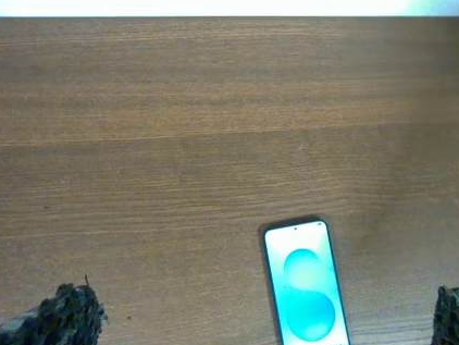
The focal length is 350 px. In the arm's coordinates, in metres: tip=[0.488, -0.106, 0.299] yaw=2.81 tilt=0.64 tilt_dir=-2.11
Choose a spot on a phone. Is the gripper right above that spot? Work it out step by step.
Phone: pixel (314, 336)
Going straight down, the gripper lands at: (228, 259)
Error right in the picture: about 0.099 m
Error up in the picture: about -0.083 m
Picture right, in the arm's axes = (cos(yaw), sin(yaw)) = (cos(2.81), sin(2.81)) = (-0.946, 0.326)
Picture up, in the arm's axes = (-sin(yaw), cos(yaw)) = (-0.326, -0.946)
Move = error right * picture right + error up * picture up = 0.099 * (-0.946, 0.326) + (-0.083) * (-0.326, -0.946) = (-0.067, 0.111) m
Goal = tip + move = (0.488, -0.106) + (-0.067, 0.111) = (0.421, 0.005) m
Length of the move = sqrt((-0.067)^2 + 0.111^2) = 0.130 m
Lined up (within 0.02 m)? 0.130 >= 0.02, so no
